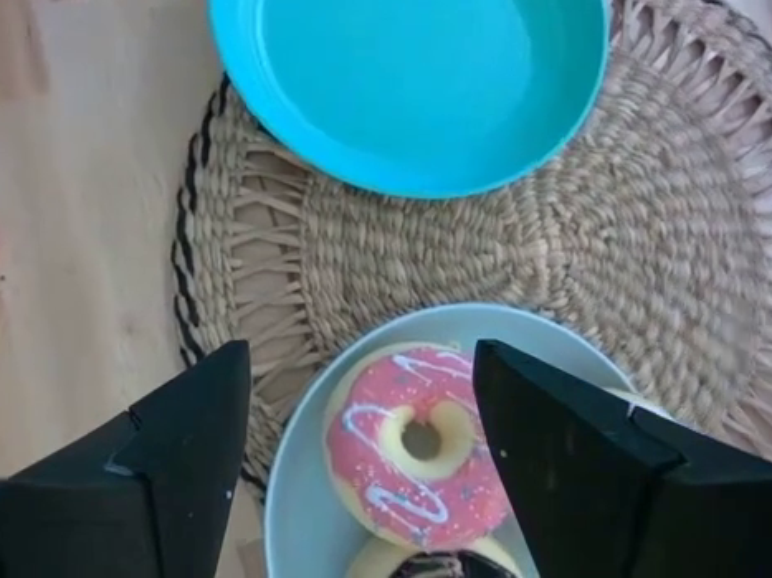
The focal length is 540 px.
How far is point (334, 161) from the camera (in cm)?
25.7
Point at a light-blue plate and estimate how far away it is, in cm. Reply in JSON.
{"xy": [422, 83], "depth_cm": 28.0}
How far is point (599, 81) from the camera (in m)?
0.263
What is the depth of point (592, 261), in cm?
27.7
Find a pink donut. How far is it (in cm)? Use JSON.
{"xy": [427, 497], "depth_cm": 20.0}
